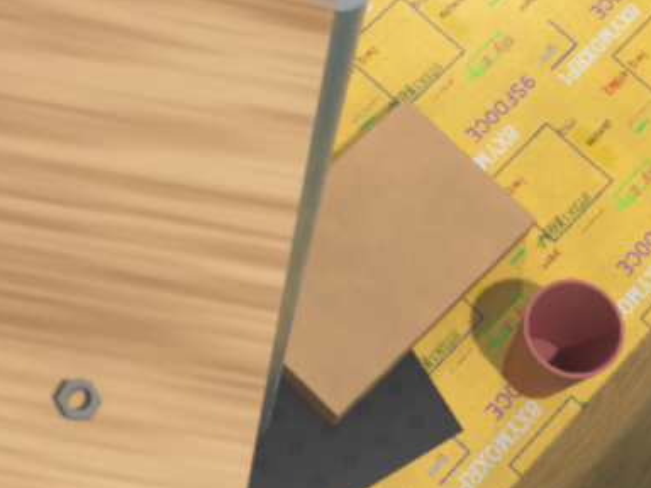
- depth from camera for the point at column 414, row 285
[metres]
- Close to 0.99m.
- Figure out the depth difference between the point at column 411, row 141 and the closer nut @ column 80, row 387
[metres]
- by 0.70m
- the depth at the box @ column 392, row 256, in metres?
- It's 1.00m away.
